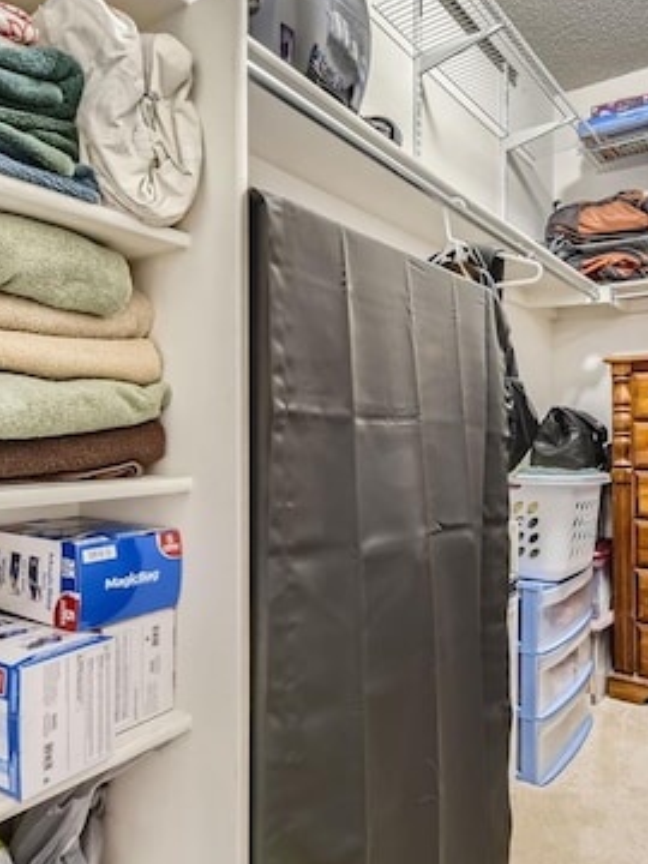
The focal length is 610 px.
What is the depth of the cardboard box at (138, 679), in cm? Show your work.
Edges: (136, 617), (151, 720)
True span: about 14.0 cm
Span in pixels = sqrt((151 - 136)^2 + (720 - 617)^2) = 104 px
Depth = focal length * true span / span in pixels = 610 * 14.0 / 104 = 82.1 cm
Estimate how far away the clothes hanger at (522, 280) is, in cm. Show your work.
Edges: (496, 287), (544, 266)
True span: about 16.2 cm
Span in pixels = sqrt((544 - 496)^2 + (287 - 266)^2) = 52 px
Depth = focal length * true span / span in pixels = 610 * 16.2 / 52 = 190.0 cm
